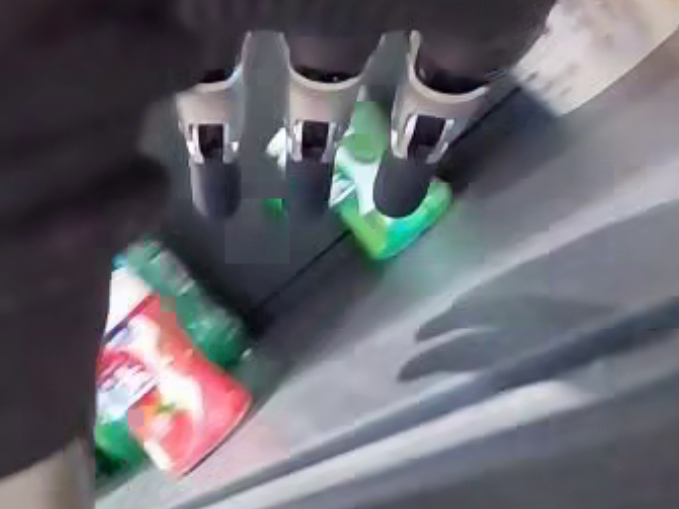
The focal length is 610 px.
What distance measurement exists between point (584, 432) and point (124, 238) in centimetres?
9.2

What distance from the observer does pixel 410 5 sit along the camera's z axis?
78 mm

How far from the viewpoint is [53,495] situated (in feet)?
0.206

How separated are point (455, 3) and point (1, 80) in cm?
5.5

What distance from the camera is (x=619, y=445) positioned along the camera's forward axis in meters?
0.116

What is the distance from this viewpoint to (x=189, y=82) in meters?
0.062

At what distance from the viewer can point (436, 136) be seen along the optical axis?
0.540 ft

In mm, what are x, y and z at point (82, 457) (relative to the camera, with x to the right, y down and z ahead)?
(-30, 24, 66)

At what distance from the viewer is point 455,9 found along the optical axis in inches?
3.16

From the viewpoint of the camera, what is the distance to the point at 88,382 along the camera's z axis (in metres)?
0.064

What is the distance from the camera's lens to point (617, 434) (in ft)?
0.374

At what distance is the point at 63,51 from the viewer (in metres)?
0.046

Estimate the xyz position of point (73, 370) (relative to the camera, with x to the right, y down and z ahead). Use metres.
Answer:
(-0.028, 0.012, 0.060)

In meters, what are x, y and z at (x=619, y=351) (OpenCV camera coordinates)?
(0.045, 0.016, 0.111)
